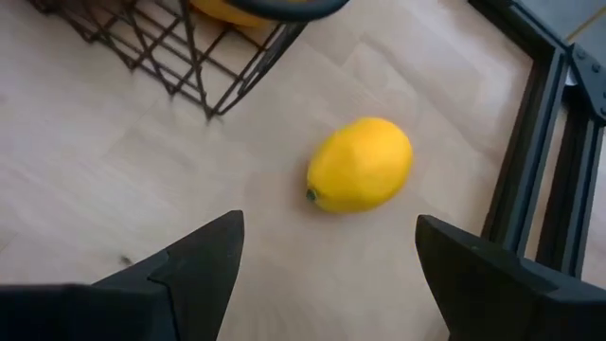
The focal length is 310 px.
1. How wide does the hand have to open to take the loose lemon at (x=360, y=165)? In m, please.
A gripper closing on the loose lemon at (x=360, y=165) needs an opening of about 0.064 meters.
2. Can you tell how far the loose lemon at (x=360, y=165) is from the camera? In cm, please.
The estimated depth of the loose lemon at (x=360, y=165) from the camera is 15.4 centimeters.
